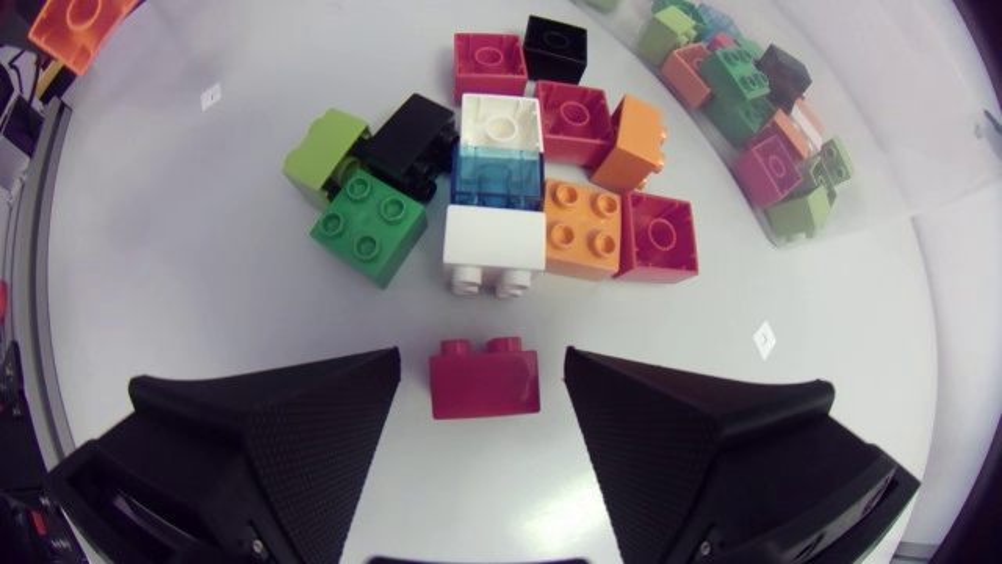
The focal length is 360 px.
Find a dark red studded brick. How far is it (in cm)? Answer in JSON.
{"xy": [487, 384], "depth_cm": 9.9}
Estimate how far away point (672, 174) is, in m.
0.161
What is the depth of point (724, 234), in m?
0.156
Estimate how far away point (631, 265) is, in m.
0.122
